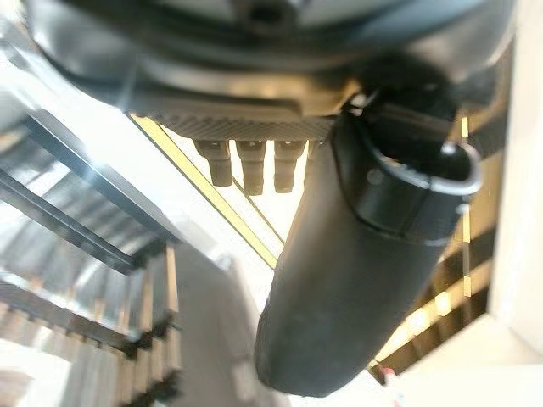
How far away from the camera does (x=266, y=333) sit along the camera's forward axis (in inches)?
3.40

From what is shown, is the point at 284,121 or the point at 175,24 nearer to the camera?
the point at 175,24

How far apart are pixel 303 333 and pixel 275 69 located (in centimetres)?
6.6

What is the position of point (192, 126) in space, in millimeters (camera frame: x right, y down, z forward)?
(-23, -23, 66)

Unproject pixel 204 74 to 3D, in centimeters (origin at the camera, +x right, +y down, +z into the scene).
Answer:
(-1.5, -2.6, 4.8)

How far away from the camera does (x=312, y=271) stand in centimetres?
6.5

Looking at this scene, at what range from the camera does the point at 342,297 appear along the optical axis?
0.211 ft

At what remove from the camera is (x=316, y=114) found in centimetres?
6.1

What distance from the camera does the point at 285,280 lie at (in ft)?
0.238

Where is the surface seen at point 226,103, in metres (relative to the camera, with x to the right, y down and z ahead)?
(-0.012, -0.024, 0.056)

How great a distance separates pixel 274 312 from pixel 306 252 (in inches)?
1.06

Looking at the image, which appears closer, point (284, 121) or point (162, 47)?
point (162, 47)

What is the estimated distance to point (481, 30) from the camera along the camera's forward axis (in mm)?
43

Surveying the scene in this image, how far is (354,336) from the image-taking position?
70 millimetres

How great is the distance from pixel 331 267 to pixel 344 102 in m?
0.038

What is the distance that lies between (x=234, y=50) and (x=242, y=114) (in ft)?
0.056

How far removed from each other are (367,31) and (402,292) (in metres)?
0.054

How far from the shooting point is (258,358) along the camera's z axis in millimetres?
97

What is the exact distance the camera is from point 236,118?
63 mm

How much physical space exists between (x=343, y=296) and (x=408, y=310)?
0.061ft
